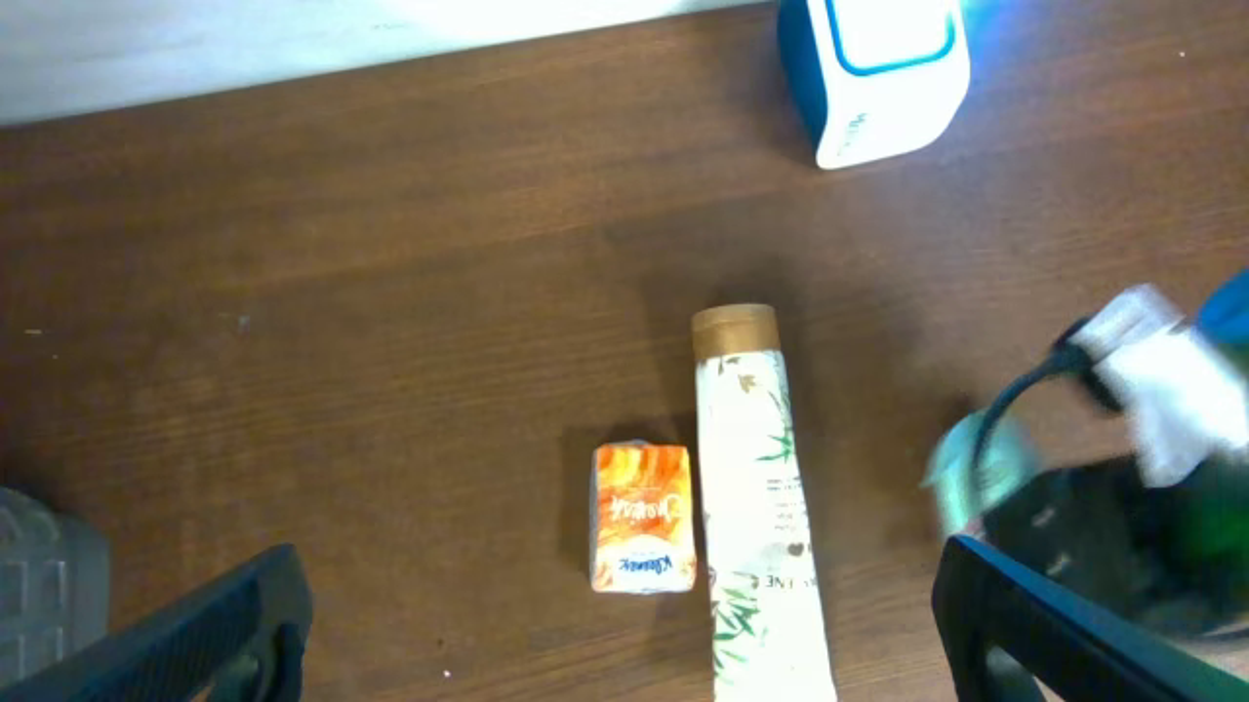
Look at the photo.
The small orange packet: how long (cm)? Number only. 7.7
Can you tell how far the small orange packet is from the camera (cm)? Number only. 33.3
Can you tell whether the small orange packet is broader than 9 cm? no
